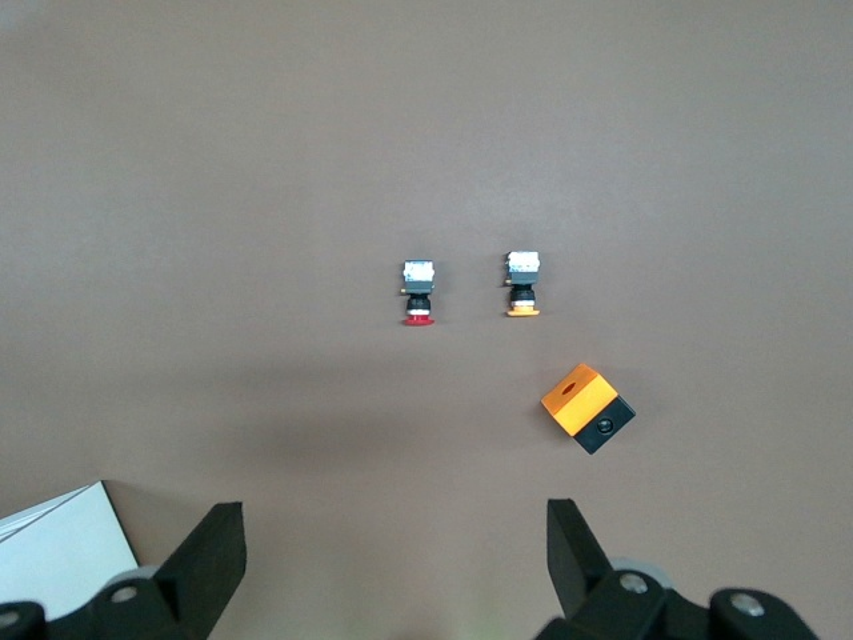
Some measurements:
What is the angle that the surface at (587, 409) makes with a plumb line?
85 deg

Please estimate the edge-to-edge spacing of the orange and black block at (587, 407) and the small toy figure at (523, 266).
0.079m

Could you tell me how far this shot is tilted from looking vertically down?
6 deg

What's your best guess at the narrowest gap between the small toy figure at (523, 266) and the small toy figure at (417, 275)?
0.087m

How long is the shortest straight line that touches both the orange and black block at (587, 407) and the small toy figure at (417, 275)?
0.162m

